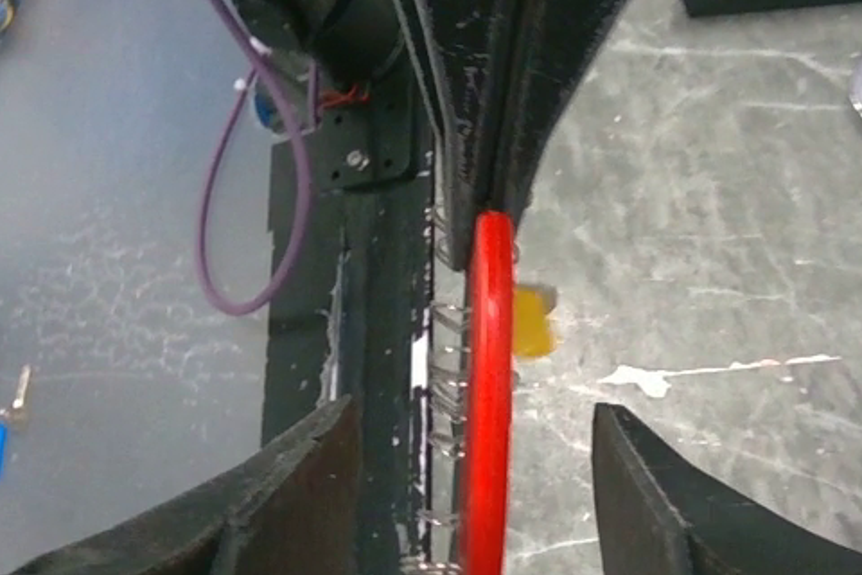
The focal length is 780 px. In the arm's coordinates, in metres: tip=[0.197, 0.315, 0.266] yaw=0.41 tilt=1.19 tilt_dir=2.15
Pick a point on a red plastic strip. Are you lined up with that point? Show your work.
Red plastic strip: at (489, 380)
Where the gripper would land if lowered vertically: (714, 500)
Error right in the image ≈ 0.010 m (as if seen from straight overhead; perspective puts the point's pixel left of the landing spot)
Error up in the image ≈ 0.005 m
Image right, in the arm's axes = (cos(yaw), sin(yaw)) = (cos(0.41), sin(0.41)) = (0.917, 0.399)
Image up, in the arm's axes = (-sin(yaw), cos(yaw)) = (-0.399, 0.917)
Move = error right × image right + error up × image up = 0.010 × (0.917, 0.399) + 0.005 × (-0.399, 0.917) = (0.007, 0.009) m
Target = tip + move = (0.197, 0.315) + (0.007, 0.009) = (0.204, 0.324) m
Length of the move = √(0.007² + 0.009²) = 0.011 m
Lined up (within 0.02 m)? 0.011 < 0.02, so yes
